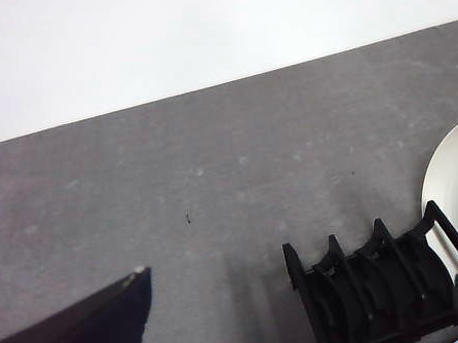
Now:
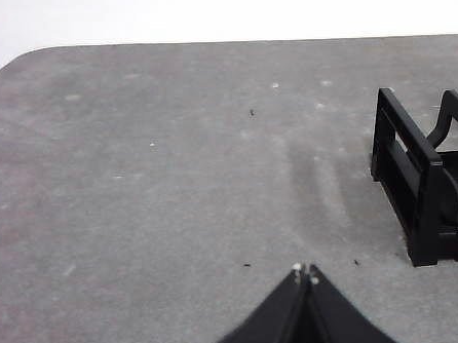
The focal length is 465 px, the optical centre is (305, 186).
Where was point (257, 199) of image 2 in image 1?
[213, 333]
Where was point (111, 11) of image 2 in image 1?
[25, 104]
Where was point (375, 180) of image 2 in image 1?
[294, 290]
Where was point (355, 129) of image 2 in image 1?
[273, 226]
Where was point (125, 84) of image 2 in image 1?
[70, 199]
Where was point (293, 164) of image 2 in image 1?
[232, 284]
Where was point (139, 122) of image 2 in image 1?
[99, 255]
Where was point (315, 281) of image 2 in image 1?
on the gripper
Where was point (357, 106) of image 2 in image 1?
[272, 190]
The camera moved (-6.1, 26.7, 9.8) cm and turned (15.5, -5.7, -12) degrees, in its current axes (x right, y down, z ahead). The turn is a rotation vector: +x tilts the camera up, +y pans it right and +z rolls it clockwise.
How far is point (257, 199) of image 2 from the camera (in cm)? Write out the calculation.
Match in image 1: (213, 333)
Lens distortion: small
Corrected for the turn = (213, 333) rotated by (-15.5, 5.7, 12) degrees = (206, 461)
Parallax in y = 461 - 199 = 262 px
Pixels from centre = 461 - 186 = 275 px
Depth = (focal length * move down - pixels from centre * move ahead) / parallax = (465 * 26.7 - 275 * 9.8) / 262 = (12415.5 - 2695) / 262 = 9720.5 / 262 = 37.1 cm
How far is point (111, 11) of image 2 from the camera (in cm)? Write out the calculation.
Match in image 1: (25, 104)
Lens distortion: small
Corrected for the turn = (25, 104) rotated by (-15.5, 5.7, 12) degrees = (99, 183)
Parallax in y = 183 - 11 = 172 px
Pixels from centre = 183 - 186 = -3 px
Depth = (focal length * move down - pixels from centre * move ahead) / parallax = (465 * 26.7 - (-3) * 9.8) / 172 = (12415.5 - (-29.4)) / 172 = 12444.9 / 172 = 72.4 cm
